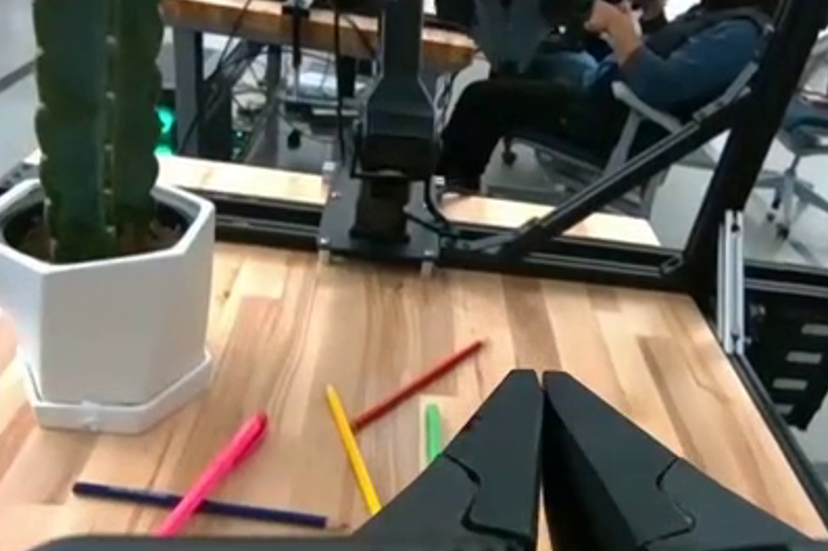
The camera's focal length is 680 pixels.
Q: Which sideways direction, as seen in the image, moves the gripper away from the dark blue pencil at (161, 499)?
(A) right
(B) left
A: A
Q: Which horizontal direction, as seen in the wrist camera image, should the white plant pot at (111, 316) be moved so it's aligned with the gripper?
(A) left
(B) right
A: B
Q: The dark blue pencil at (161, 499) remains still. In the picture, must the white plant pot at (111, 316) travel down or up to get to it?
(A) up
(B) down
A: B
